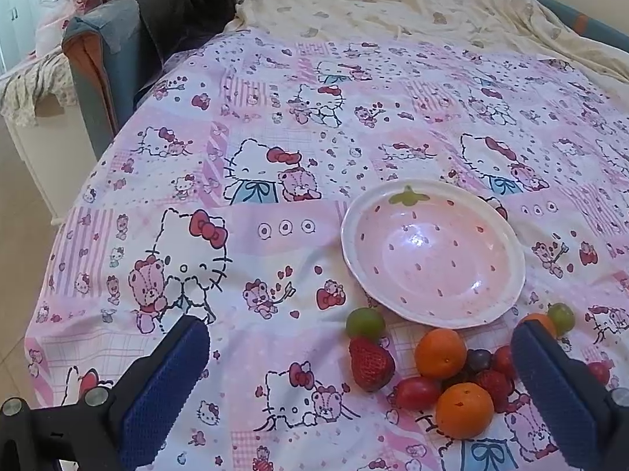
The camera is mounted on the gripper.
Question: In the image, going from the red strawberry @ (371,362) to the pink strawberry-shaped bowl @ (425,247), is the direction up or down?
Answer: Up.

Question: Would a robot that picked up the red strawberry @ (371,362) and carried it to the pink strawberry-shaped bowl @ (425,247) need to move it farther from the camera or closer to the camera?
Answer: Farther.

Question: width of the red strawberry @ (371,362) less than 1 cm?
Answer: No.

